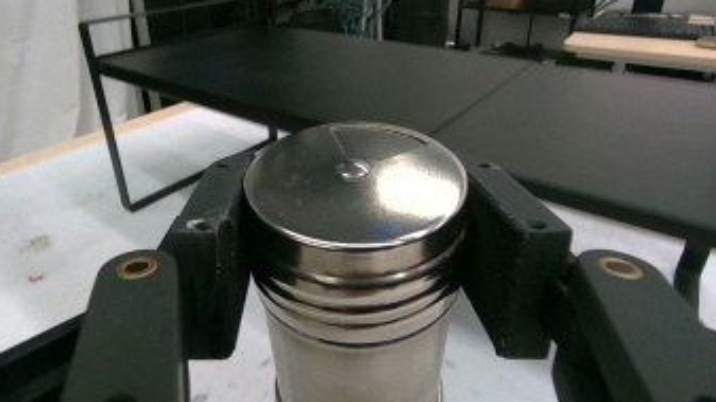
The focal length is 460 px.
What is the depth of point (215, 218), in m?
0.074
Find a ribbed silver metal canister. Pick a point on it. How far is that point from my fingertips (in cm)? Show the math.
Where the fingertips would meet: at (343, 188), depth: about 11.2 cm
Ribbed silver metal canister: at (354, 187), depth: about 8.4 cm
Ahead = object depth - fingertip depth = 8.4 - 11.2 = -2.8 cm
Right of the fingertips: about 0.0 cm
Down from the fingertips: about -0.2 cm
Straight-line distance = sqrt(ahead^2 + right^2 + down^2) = sqrt((-2.8)^2 + 0.0^2 + (-0.2)^2) = 2.8 cm
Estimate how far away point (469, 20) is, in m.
3.217
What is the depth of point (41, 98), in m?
1.671
